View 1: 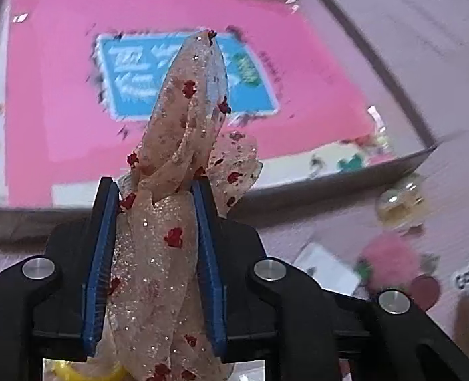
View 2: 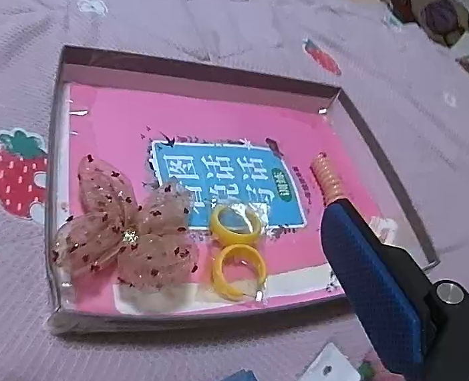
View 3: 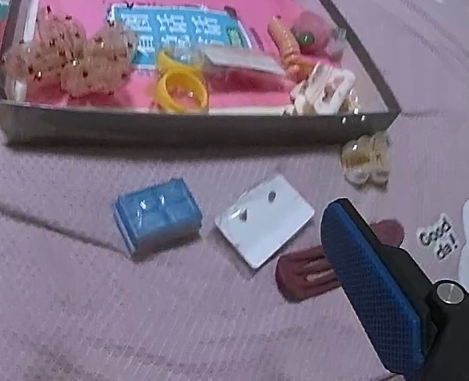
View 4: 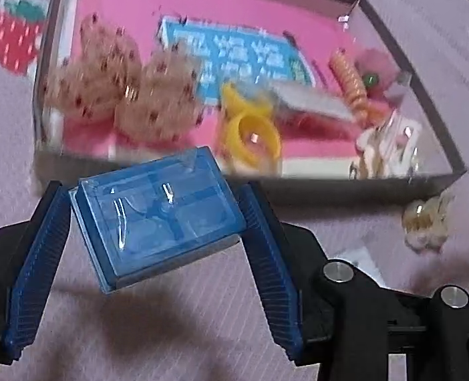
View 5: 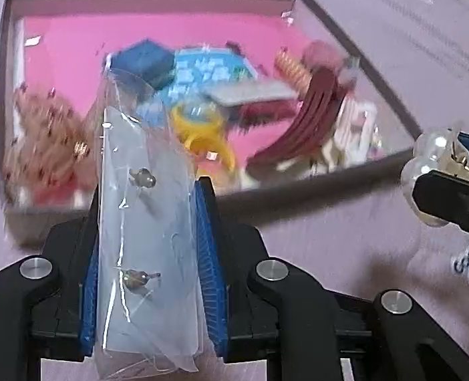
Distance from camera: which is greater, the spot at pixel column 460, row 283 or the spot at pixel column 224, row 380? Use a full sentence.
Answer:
Of the spot at pixel column 460, row 283 and the spot at pixel column 224, row 380, the one farther from the camera is the spot at pixel column 460, row 283.
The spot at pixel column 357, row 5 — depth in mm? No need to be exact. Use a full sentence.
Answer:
The spot at pixel column 357, row 5 sits 482 mm from the camera.
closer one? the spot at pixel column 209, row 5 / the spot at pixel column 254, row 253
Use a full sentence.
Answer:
When the spot at pixel column 209, row 5 and the spot at pixel column 254, row 253 are compared by distance to the camera, the closer is the spot at pixel column 254, row 253.
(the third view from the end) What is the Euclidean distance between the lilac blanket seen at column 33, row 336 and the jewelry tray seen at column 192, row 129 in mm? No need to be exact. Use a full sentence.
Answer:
The Euclidean distance from the lilac blanket seen at column 33, row 336 to the jewelry tray seen at column 192, row 129 measures 157 mm.
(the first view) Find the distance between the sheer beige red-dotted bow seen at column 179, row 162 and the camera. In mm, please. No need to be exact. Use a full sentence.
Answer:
The range from the camera to the sheer beige red-dotted bow seen at column 179, row 162 is 119 mm.
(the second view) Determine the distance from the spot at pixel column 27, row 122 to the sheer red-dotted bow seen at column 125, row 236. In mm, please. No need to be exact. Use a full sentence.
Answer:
The sheer red-dotted bow seen at column 125, row 236 lies at a distance from the spot at pixel column 27, row 122 of about 127 mm.
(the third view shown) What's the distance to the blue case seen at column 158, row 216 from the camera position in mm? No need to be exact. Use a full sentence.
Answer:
The blue case seen at column 158, row 216 lies at roughly 224 mm from the camera.
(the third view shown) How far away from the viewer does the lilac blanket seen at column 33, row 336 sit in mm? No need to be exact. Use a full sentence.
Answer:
The photo places the lilac blanket seen at column 33, row 336 at a depth of 187 mm.
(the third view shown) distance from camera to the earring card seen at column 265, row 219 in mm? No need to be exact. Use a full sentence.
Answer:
The estimated depth of the earring card seen at column 265, row 219 from the camera is 262 mm.
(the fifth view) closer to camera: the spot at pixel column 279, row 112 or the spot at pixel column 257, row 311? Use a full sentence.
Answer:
Between the spot at pixel column 279, row 112 and the spot at pixel column 257, row 311, the one more in the foreground is the spot at pixel column 257, row 311.
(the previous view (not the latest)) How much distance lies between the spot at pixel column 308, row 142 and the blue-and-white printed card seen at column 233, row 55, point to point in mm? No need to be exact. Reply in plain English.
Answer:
Straight-line distance, the spot at pixel column 308, row 142 to the blue-and-white printed card seen at column 233, row 55: 87 mm.
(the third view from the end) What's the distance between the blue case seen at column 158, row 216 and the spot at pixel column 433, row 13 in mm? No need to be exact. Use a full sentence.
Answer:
The distance separating the blue case seen at column 158, row 216 and the spot at pixel column 433, row 13 is roughly 542 mm.
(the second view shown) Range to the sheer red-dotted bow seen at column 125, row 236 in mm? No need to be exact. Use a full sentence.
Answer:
The camera sees the sheer red-dotted bow seen at column 125, row 236 at a depth of 238 mm.
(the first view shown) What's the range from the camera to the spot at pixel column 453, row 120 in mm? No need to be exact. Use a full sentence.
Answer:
The photo places the spot at pixel column 453, row 120 at a depth of 380 mm.
